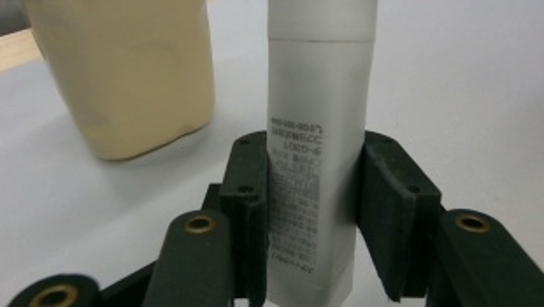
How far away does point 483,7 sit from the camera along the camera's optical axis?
15.80 inches

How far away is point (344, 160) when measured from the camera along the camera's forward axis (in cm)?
8.9

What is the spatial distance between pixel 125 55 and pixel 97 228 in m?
0.094

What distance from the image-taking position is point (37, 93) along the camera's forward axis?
0.283 metres

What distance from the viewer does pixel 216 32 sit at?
13.92 inches

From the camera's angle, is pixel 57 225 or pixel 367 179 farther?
pixel 57 225

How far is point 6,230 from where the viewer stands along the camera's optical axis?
0.205 m

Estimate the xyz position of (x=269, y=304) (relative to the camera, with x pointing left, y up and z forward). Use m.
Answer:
(0.001, -0.071, 0.183)

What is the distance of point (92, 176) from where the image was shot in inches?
9.15

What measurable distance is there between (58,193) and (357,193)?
19.2 cm

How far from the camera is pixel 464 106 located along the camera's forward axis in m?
0.292

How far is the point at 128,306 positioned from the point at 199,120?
185 millimetres

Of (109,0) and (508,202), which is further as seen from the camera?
(508,202)

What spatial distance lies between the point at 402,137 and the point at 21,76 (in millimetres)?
293

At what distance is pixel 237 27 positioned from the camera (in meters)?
0.360

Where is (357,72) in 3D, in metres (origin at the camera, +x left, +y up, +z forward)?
(-0.019, 0.018, 0.084)

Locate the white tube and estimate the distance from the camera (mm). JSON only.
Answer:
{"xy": [316, 146], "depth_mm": 87}

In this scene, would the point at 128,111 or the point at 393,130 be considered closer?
the point at 128,111
